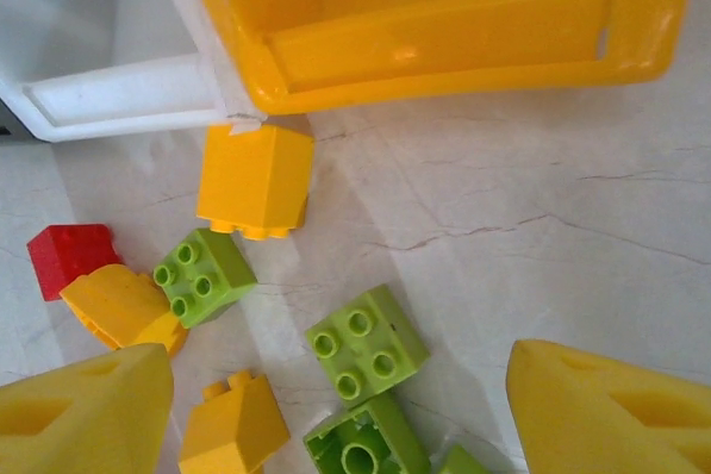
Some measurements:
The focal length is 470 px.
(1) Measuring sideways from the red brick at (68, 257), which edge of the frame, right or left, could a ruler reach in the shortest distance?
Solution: Left
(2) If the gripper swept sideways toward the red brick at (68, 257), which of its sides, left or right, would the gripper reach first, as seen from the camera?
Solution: Right
